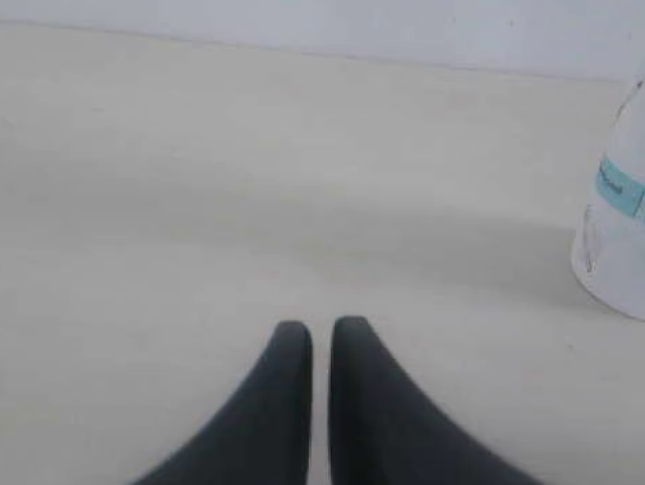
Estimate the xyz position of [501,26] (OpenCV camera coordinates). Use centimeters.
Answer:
(16.9, -20.3, 63.3)

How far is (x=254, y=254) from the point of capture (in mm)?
413

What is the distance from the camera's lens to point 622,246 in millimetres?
375

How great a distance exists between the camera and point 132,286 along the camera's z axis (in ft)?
1.26

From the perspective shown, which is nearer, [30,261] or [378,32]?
[30,261]

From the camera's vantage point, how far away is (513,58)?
25.63 inches

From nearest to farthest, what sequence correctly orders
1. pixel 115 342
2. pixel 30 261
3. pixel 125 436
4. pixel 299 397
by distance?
pixel 299 397 → pixel 125 436 → pixel 115 342 → pixel 30 261

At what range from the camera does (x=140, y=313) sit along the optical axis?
366mm

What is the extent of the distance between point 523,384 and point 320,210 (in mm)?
175

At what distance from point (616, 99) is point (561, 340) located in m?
0.35

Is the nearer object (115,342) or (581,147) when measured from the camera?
(115,342)

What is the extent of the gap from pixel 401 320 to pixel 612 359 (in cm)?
11.3

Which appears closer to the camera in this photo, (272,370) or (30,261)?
(272,370)

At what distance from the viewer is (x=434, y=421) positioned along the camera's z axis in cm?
8.3

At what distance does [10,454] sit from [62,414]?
0.03 metres

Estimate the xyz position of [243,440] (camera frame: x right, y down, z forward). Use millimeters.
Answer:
(-9, 22, 77)

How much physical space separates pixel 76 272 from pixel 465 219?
25.1 centimetres

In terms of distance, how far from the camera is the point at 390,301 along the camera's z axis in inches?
15.27

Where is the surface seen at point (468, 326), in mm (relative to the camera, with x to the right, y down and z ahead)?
(81, 46, 376)

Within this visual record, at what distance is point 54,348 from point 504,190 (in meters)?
0.32

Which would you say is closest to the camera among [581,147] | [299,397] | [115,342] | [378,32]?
[299,397]

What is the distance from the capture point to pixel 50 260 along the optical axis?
39.6cm

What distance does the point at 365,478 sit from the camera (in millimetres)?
71
